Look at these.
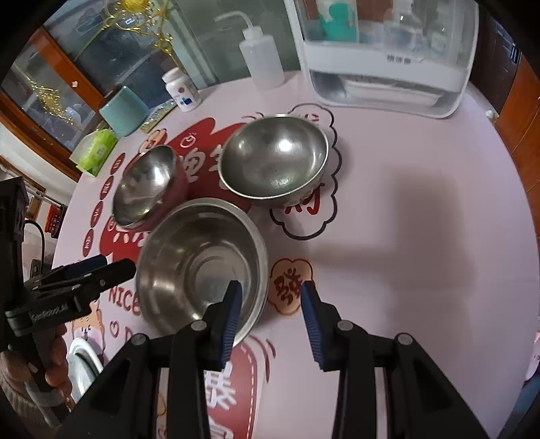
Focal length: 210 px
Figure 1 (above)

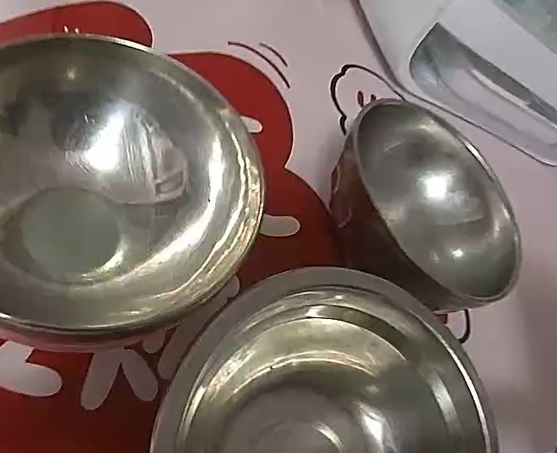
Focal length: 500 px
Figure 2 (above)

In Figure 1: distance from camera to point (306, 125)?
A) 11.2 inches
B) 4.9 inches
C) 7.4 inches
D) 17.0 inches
C
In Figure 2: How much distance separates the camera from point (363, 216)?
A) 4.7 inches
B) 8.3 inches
B
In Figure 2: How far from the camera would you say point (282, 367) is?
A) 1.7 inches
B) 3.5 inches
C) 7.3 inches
C
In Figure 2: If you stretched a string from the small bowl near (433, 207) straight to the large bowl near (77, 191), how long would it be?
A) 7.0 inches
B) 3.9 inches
A
